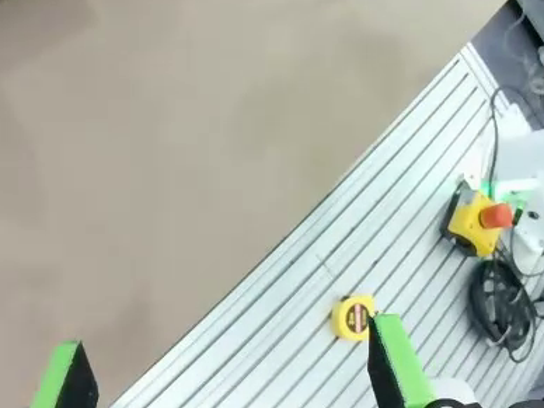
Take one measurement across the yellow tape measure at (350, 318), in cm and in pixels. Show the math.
Actual size ≈ 6.3 cm
Opposite edges: (346, 340), (357, 293)
Size in pixels = √((357 − 346)² + (340 − 293)²) = 48 px
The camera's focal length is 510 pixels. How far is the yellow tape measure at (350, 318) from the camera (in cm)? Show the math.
Depth = focal length × actual size ÷ size in pixels = 510 × 6.3 ÷ 48 = 66.9 cm
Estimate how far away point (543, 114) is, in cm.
212.6
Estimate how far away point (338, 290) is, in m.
0.665
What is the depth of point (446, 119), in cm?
78.8
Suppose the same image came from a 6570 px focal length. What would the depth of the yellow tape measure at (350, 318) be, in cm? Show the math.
Depth = focal length × actual size ÷ size in pixels = 6570 × 6.3 ÷ 48 = 862.3 cm
